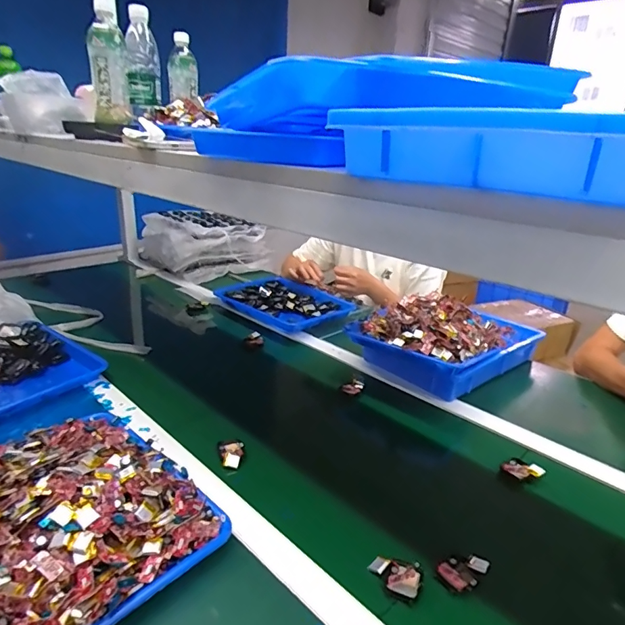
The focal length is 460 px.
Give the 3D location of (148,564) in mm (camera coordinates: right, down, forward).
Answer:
(-164, 252, 455)

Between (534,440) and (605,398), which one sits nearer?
(534,440)

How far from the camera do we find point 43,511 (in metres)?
0.468

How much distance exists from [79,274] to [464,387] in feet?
3.918

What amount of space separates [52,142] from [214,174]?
0.496 m

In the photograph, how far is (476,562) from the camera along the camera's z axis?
497 millimetres

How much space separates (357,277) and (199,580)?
0.845 meters

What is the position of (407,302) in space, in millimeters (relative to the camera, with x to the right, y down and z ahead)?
(198, -20, 947)

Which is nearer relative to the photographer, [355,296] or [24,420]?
[24,420]

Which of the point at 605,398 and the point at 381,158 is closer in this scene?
the point at 381,158

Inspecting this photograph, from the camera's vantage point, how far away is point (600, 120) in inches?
8.29

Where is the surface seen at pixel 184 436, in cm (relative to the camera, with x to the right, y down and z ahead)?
(-19.7, 19.0, 69.8)

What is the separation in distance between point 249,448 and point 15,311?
0.653 metres

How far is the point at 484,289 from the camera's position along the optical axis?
2731 mm

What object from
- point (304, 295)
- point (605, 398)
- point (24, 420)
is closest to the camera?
point (24, 420)

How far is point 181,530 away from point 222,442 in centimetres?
18.0

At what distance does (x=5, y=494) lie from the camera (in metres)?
0.499

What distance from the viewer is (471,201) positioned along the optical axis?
281mm

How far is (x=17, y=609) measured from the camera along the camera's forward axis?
15.63 inches

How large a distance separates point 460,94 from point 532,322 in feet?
7.218

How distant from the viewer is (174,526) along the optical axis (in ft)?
1.643

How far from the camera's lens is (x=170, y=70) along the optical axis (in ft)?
2.911

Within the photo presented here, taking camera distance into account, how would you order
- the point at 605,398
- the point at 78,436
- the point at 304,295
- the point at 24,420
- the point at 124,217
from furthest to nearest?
the point at 124,217
the point at 304,295
the point at 605,398
the point at 24,420
the point at 78,436
